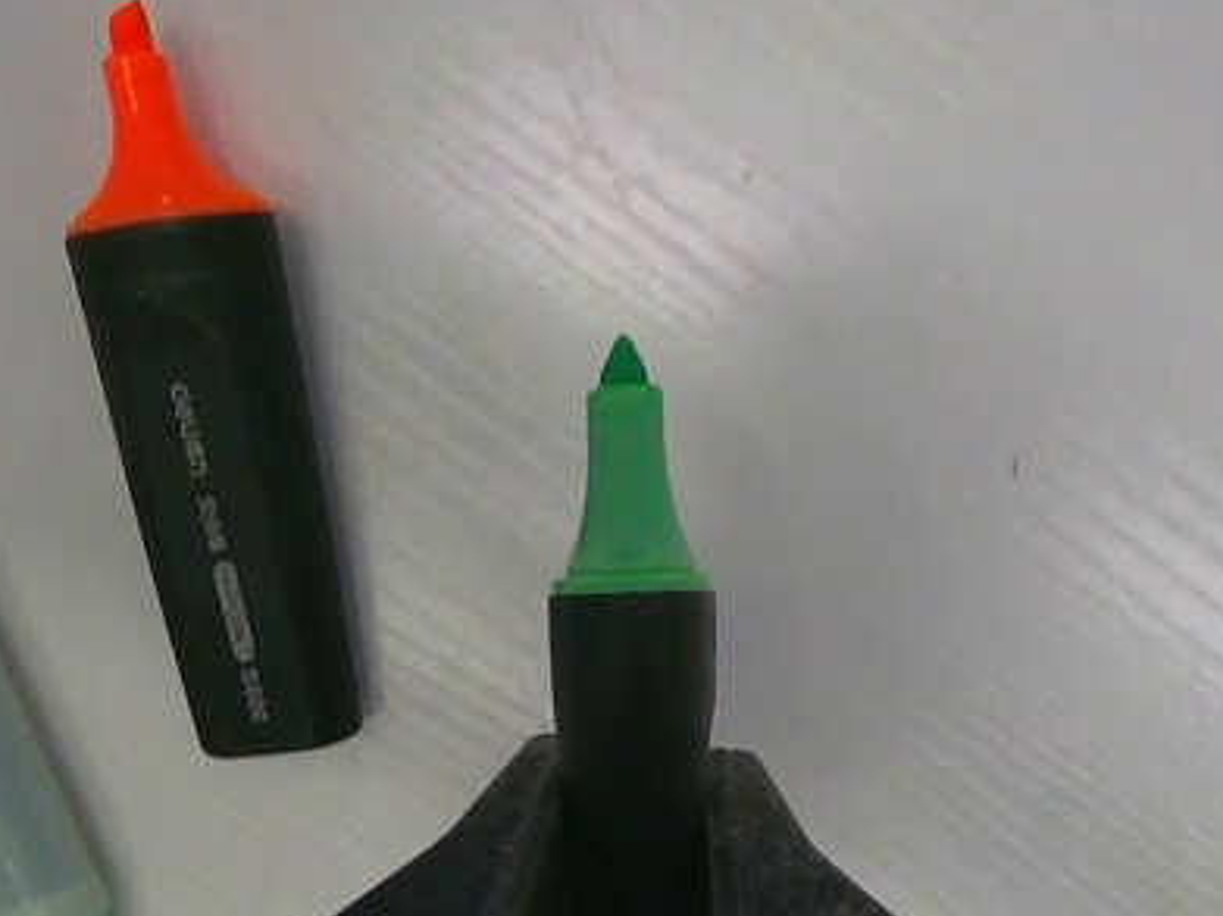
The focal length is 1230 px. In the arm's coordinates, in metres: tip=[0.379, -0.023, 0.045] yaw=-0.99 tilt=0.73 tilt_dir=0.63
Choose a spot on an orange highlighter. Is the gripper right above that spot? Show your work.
Orange highlighter: pixel (176, 257)
Going straight down, the gripper lands at: (649, 766)
Gap right in the image ≈ -0.060 m
Gap up in the image ≈ 0.062 m
Image right, in the arm's axes = (cos(yaw), sin(yaw)) = (cos(-0.99), sin(-0.99)) = (0.549, -0.836)
Image up, in the arm's axes = (-sin(yaw), cos(yaw)) = (0.836, 0.549)
Move = gap right × image right + gap up × image up = -0.060 × (0.549, -0.836) + 0.062 × (0.836, 0.549) = (0.019, 0.084) m
New position = tip + move = (0.379, -0.023) + (0.019, 0.084) = (0.398, 0.061) m
Distance to move = √(0.019² + 0.084²) = 0.086 m
Lined up (within 0.02 m)? 0.086 ≥ 0.02, so no
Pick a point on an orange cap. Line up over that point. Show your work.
Orange cap: pixel (157, 179)
Going straight down, the gripper lands at: (649, 766)
Gap right in the image ≈ -0.063 m
Gap up in the image ≈ 0.072 m
Image right, in the arm's axes = (cos(yaw), sin(yaw)) = (cos(-0.99), sin(-0.99)) = (0.549, -0.836)
Image up, in the arm's axes = (-sin(yaw), cos(yaw)) = (0.836, 0.549)
Move = gap right × image right + gap up × image up = -0.063 × (0.549, -0.836) + 0.072 × (0.836, 0.549) = (0.026, 0.092) m
New position = tip + move = (0.379, -0.023) + (0.026, 0.092) = (0.405, 0.069) m
Distance to move = √(0.026² + 0.092²) = 0.096 m
Already lined up (within 0.02 m)? 0.096 ≥ 0.02, so no
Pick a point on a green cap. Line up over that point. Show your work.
Green cap: pixel (630, 551)
Going straight down, the gripper lands at: (649, 766)
Gap right in the image ≈ 0.001 m
Gap up in the image ≈ 0.028 m
Image right, in the arm's axes = (cos(yaw), sin(yaw)) = (cos(-0.99), sin(-0.99)) = (0.549, -0.836)
Image up, in the arm's axes = (-sin(yaw), cos(yaw)) = (0.836, 0.549)
Move = gap right × image right + gap up × image up = 0.001 × (0.549, -0.836) + 0.028 × (0.836, 0.549) = (0.024, 0.015) m
New position = tip + move = (0.379, -0.023) + (0.024, 0.015) = (0.403, -0.008) m
Distance to move = √(0.024² + 0.015²) = 0.028 m
Already lined up (within 0.02 m)? 0.028 ≥ 0.02, so no
